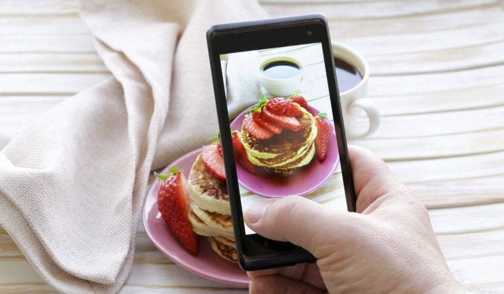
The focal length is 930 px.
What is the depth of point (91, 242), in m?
0.59
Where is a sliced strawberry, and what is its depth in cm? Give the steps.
Position in the image: (177, 209)
Endpoints: (170, 168), (192, 253)
Size in pixels = √((192 − 170)² + (253 − 168)²) = 88 px
Actual size ≈ 5.6 cm
Depth = focal length × actual size ÷ size in pixels = 930 × 5.6 ÷ 88 = 59.2 cm
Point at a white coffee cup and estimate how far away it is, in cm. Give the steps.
Position in the image: (356, 94)
Endpoints: (347, 46), (364, 136)
Size in pixels = √((364 − 347)² + (136 − 46)²) = 92 px
Actual size ≈ 6.4 cm
Depth = focal length × actual size ÷ size in pixels = 930 × 6.4 ÷ 92 = 64.7 cm
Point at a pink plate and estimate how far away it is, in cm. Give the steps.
Position in the image: (176, 249)
Endpoints: (151, 185), (240, 286)
Size in pixels = √((240 − 151)² + (286 − 185)²) = 135 px
Actual size ≈ 8.5 cm
Depth = focal length × actual size ÷ size in pixels = 930 × 8.5 ÷ 135 = 58.6 cm
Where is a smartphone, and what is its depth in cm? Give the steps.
Position in the image: (277, 124)
Endpoints: (273, 18), (287, 265)
Size in pixels = √((287 − 273)² + (265 − 18)²) = 247 px
Actual size ≈ 14.4 cm
Depth = focal length × actual size ÷ size in pixels = 930 × 14.4 ÷ 247 = 54.2 cm
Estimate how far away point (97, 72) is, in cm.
74.5
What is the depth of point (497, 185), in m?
0.64
